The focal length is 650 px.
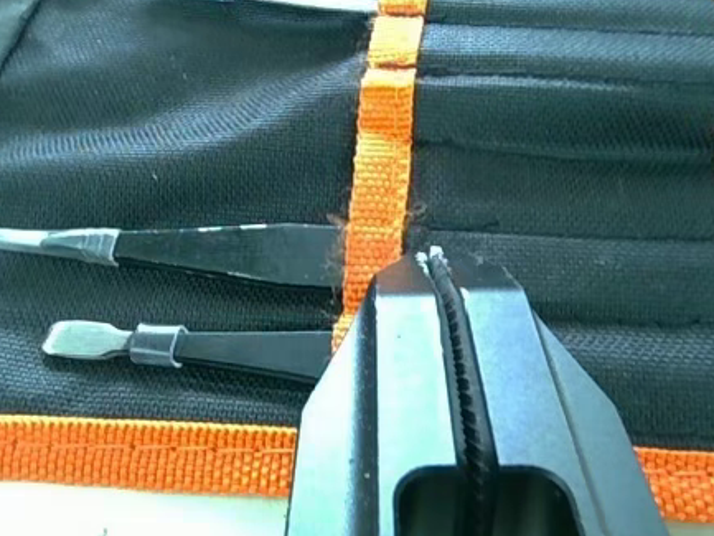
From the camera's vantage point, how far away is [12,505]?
3.75 inches

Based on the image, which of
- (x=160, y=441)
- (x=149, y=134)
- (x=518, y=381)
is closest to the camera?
(x=518, y=381)

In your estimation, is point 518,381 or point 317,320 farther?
point 317,320

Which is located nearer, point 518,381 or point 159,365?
point 518,381

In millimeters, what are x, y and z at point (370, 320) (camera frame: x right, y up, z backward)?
(2, -6, -74)

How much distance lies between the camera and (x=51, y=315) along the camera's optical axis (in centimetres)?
10.9

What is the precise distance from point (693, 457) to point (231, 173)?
8.6 cm

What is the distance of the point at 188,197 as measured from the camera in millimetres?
116

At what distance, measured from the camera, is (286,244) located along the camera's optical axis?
111 mm

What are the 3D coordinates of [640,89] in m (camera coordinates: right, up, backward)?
(0.050, 0.031, -0.110)

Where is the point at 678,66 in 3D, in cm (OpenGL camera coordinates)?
(5.4, 3.4, -10.5)

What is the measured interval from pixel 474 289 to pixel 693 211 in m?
0.060

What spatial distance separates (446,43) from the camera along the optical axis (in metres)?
0.113

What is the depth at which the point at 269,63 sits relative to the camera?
0.447 ft

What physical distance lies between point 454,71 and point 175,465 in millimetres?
79

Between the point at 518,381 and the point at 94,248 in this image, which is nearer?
the point at 518,381

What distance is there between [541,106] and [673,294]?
40mm

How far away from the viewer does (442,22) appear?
0.429 ft

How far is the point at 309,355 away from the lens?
101 millimetres

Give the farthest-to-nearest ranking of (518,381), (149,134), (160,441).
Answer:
(149,134) → (160,441) → (518,381)

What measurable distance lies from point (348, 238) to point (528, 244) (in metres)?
0.031

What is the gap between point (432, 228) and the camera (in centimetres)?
11.3

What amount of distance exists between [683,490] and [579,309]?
3.1 centimetres
